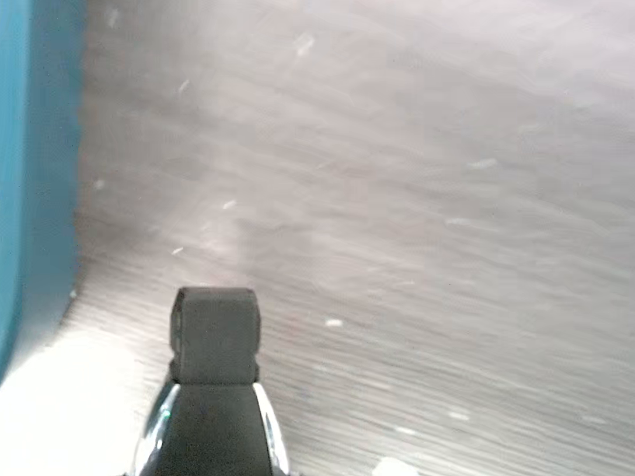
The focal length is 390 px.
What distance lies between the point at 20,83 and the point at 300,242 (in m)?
0.087

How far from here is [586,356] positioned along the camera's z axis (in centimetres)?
14.8

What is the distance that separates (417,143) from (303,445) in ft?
0.315

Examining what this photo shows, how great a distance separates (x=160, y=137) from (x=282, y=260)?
5.3 centimetres

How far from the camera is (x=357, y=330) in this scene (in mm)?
129

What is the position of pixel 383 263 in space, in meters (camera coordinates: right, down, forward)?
(0.019, 0.008, 0.133)

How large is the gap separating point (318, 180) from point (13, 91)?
0.295 feet

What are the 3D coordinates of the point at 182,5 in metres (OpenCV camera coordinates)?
(-0.042, -0.068, 0.121)

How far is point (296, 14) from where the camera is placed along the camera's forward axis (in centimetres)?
13.0

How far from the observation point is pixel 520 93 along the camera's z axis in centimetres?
14.7

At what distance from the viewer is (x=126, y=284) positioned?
0.364 feet

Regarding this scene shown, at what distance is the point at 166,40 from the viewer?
119 mm

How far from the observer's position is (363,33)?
0.444 ft

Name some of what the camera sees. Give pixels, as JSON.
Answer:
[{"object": "car key", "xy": [210, 434]}, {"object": "storage box", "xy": [29, 162]}]

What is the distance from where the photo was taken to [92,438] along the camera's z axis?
0.346 ft

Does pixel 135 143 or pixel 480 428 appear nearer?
pixel 135 143

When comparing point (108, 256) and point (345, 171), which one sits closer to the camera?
point (108, 256)

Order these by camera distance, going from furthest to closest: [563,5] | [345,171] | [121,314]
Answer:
[563,5] > [345,171] > [121,314]
